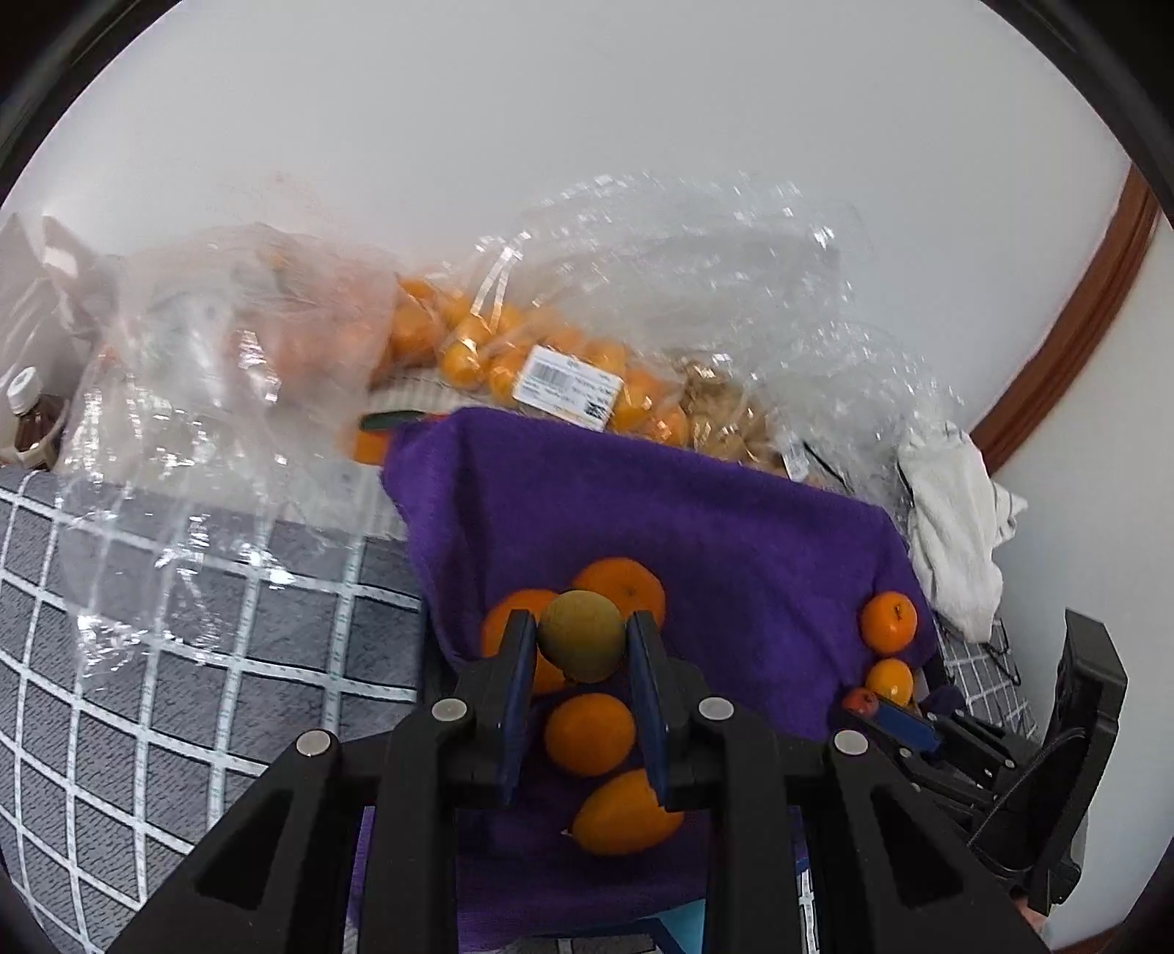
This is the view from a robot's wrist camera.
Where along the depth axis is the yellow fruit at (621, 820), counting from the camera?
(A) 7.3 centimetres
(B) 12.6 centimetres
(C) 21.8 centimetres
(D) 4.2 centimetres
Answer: B
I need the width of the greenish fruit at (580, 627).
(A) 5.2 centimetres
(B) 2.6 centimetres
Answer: B
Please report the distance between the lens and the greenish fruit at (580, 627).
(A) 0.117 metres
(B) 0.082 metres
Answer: A
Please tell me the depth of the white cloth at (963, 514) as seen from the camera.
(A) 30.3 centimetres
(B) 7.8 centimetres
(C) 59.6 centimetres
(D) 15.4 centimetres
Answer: A
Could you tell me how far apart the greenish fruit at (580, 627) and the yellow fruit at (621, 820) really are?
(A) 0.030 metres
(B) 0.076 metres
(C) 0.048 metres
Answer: B
